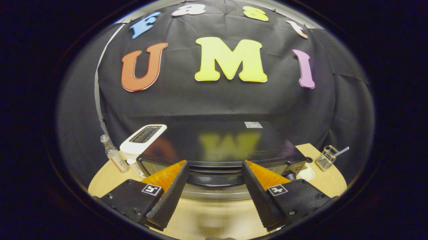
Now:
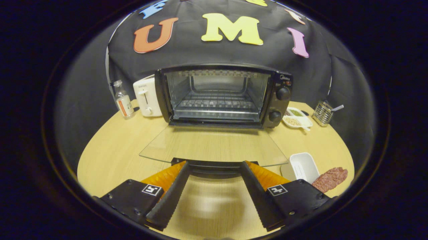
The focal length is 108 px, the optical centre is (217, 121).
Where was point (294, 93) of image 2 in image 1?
[298, 135]
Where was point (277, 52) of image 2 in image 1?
[282, 90]
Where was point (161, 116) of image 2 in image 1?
hidden
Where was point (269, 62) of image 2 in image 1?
[273, 105]
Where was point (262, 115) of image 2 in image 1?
hidden
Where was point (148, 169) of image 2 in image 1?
out of view
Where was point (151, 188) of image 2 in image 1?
on the gripper
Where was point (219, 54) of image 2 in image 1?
[217, 100]
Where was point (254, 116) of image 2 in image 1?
hidden
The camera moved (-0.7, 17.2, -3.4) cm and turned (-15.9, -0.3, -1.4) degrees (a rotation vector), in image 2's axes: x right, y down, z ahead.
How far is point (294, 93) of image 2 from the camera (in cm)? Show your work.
Same point in image 1: (298, 135)
Lens distortion: too large to triangulate
Depth by eye ≈ 57.0 cm
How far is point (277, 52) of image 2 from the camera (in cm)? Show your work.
Same point in image 1: (282, 90)
Lens distortion: too large to triangulate
Depth by eye ≈ 42.9 cm
